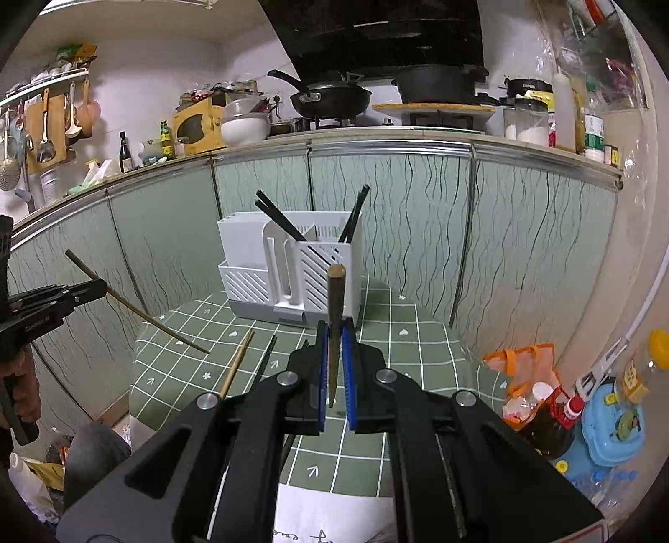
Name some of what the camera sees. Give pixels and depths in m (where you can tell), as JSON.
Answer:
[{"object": "blue toy", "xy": [610, 425]}, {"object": "loose wooden chopstick", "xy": [237, 363], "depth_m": 0.356}, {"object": "white paper", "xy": [330, 518]}]

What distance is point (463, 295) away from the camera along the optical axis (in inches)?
25.27

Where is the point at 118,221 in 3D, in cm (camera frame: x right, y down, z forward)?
(-66.5, -14.4, 59.0)

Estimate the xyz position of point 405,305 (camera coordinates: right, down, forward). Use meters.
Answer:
(0.140, 0.074, 0.474)

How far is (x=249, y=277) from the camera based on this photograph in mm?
414

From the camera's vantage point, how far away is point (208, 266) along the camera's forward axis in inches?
38.38

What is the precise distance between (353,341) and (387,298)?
1.357ft

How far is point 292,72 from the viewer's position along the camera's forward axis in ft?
3.634

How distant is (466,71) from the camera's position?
542 mm

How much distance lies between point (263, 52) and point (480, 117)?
1294 millimetres

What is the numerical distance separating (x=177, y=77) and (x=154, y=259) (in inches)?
46.23

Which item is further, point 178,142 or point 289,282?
point 178,142

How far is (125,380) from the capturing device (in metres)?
0.638

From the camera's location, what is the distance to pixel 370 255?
2.450ft

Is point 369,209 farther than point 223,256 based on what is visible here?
No

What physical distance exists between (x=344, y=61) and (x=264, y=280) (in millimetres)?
1111

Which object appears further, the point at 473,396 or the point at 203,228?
the point at 203,228

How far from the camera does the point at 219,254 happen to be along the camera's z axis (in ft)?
3.350
